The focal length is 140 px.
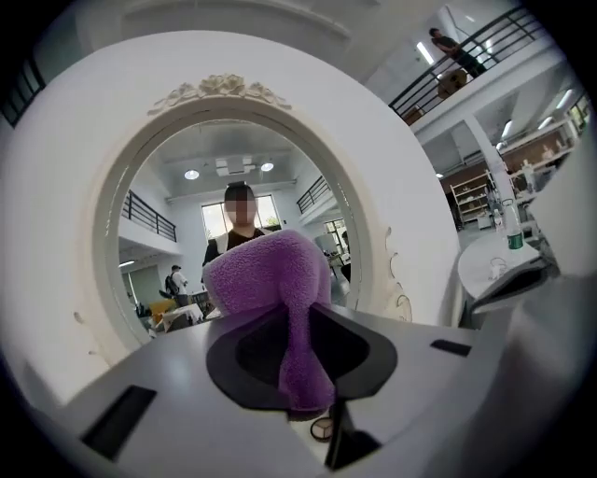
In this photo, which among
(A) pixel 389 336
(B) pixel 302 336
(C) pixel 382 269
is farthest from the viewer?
(C) pixel 382 269

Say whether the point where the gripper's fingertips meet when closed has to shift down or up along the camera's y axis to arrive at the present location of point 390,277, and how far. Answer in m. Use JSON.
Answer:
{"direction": "down", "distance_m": 0.039}

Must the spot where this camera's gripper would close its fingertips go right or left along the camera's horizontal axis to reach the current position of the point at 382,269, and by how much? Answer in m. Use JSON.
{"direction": "right", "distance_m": 0.166}

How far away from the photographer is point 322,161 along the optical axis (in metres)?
0.295

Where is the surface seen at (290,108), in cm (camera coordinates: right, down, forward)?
(-1.5, -28.3, 24.9)

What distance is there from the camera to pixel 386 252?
0.893ft

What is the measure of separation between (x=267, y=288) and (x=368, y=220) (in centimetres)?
24.4

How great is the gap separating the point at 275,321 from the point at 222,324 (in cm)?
3.3

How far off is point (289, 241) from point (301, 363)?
0.099 m

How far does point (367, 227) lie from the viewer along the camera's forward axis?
0.261 metres

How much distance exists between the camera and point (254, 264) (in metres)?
0.099

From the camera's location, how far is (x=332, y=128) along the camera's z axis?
29.3 cm

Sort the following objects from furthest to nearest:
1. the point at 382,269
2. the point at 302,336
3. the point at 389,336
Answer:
1. the point at 382,269
2. the point at 302,336
3. the point at 389,336

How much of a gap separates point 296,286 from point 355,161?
0.323 meters

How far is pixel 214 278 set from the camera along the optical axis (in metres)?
0.090

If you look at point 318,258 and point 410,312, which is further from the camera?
point 410,312

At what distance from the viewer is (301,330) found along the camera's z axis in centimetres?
9.4

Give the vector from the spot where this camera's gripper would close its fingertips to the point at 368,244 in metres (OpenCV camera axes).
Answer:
(0.133, -0.038, 0.150)

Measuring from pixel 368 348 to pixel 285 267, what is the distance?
0.232 ft

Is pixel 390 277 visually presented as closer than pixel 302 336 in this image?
No

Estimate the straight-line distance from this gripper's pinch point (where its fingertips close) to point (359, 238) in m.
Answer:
0.214

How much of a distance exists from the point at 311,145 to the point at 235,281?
12.48 inches

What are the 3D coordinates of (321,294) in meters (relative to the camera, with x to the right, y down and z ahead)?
(0.019, 0.045, 0.104)

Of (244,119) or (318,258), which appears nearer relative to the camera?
(318,258)

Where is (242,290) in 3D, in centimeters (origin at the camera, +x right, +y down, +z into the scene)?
(-4.1, 4.0, 9.7)

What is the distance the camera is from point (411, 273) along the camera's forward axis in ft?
1.064

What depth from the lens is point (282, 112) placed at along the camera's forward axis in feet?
0.810
